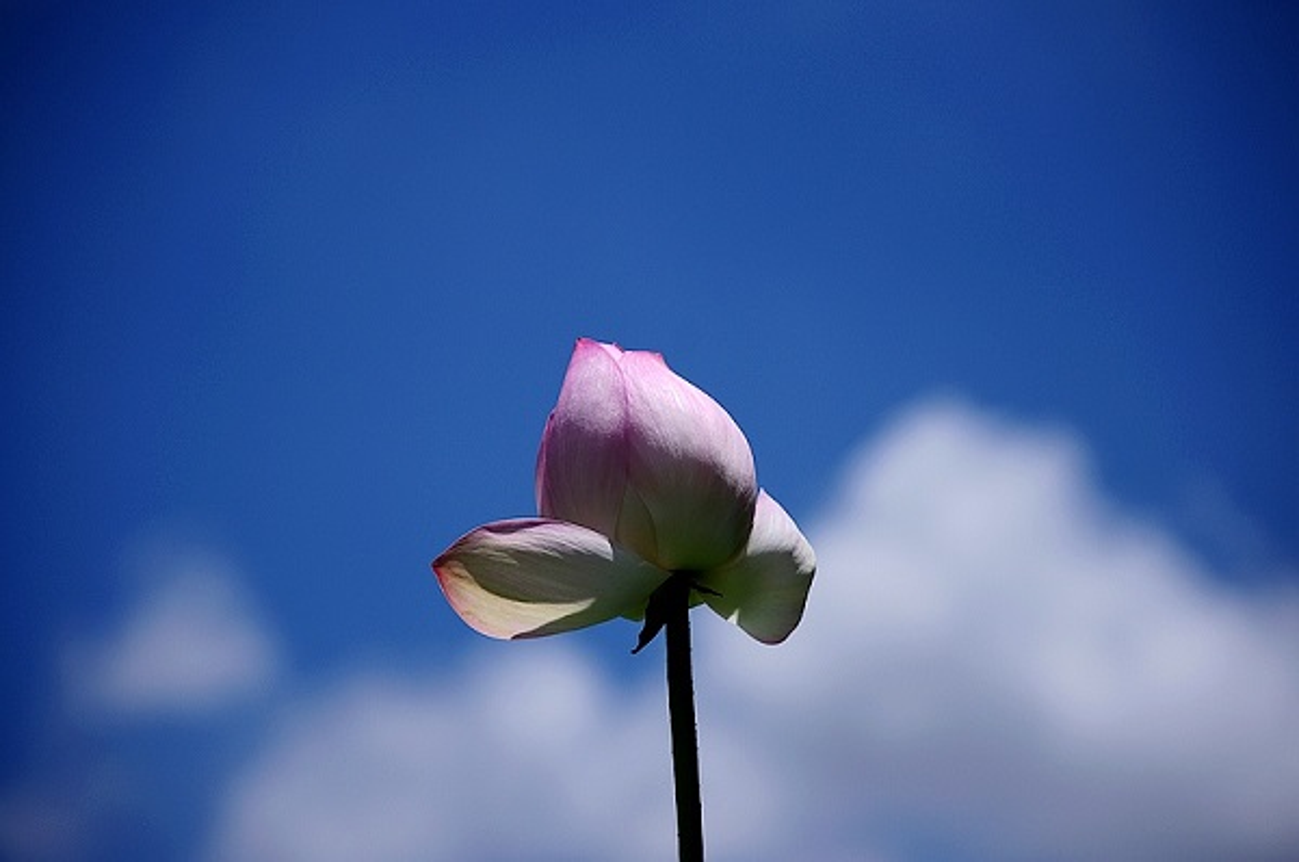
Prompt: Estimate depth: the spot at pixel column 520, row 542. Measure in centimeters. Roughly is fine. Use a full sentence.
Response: The spot at pixel column 520, row 542 sits 77 cm from the camera.

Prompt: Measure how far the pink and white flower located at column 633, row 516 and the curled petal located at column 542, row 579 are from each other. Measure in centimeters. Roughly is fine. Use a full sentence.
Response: From the pink and white flower located at column 633, row 516 to the curled petal located at column 542, row 579 it is 5 cm.

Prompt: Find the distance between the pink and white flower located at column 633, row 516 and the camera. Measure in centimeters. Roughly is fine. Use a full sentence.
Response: The depth of the pink and white flower located at column 633, row 516 is 76 cm.

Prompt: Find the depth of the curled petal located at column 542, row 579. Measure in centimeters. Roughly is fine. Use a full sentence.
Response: The camera's distance to the curled petal located at column 542, row 579 comes out to 77 cm.

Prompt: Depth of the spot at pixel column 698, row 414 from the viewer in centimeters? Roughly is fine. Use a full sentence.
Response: Looking through the camera, the spot at pixel column 698, row 414 is about 77 cm away.

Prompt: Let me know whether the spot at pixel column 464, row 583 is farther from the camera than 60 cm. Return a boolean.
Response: True

